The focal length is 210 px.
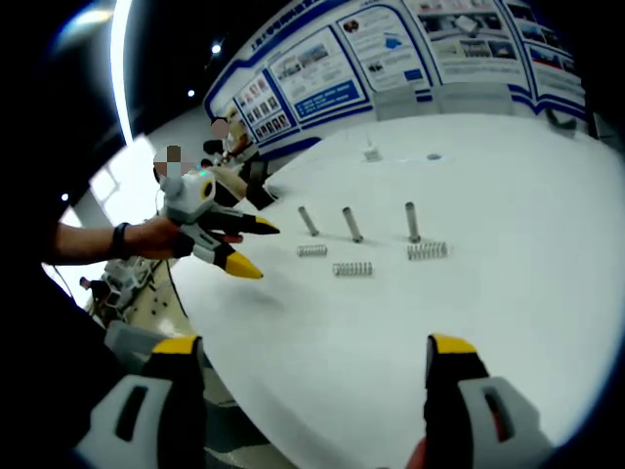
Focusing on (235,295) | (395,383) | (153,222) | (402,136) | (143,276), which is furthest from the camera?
(143,276)

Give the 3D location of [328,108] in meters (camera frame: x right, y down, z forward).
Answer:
(0.158, -1.663, 2.178)

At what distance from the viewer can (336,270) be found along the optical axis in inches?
10.71

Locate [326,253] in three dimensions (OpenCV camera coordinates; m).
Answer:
(0.017, 0.018, 0.319)

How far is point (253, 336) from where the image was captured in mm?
250

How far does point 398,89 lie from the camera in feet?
4.56

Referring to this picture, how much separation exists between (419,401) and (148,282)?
3.11 meters

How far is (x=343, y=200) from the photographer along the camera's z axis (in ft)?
1.39

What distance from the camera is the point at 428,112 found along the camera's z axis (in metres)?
1.53

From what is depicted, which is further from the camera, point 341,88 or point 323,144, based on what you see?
point 341,88

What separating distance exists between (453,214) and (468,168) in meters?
0.17

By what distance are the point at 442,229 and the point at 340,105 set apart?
2430mm

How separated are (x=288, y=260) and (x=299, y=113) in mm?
2804

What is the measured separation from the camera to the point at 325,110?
87.56 inches

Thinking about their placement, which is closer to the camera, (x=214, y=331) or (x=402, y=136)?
(x=214, y=331)

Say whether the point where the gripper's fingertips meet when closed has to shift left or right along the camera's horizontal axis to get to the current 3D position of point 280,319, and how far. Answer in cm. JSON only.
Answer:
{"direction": "left", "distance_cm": 5.0}

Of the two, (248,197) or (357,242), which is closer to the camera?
(357,242)

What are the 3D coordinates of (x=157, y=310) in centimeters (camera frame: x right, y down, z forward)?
(-210.1, 90.7, 201.6)

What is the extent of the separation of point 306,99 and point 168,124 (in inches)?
121.66

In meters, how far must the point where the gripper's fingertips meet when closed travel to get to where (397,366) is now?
0.09

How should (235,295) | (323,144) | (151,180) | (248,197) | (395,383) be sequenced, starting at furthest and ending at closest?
(151,180) > (323,144) > (248,197) > (235,295) > (395,383)

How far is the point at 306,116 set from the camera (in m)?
2.44

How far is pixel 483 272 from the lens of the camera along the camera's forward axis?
0.564 feet

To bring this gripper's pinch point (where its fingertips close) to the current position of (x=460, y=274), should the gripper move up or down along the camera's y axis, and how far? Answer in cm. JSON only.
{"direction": "up", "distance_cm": 2.5}

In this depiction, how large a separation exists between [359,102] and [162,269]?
416.8 centimetres

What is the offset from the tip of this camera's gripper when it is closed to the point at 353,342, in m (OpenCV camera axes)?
(0.034, 0.042, 0.066)

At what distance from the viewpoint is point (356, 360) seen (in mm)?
175
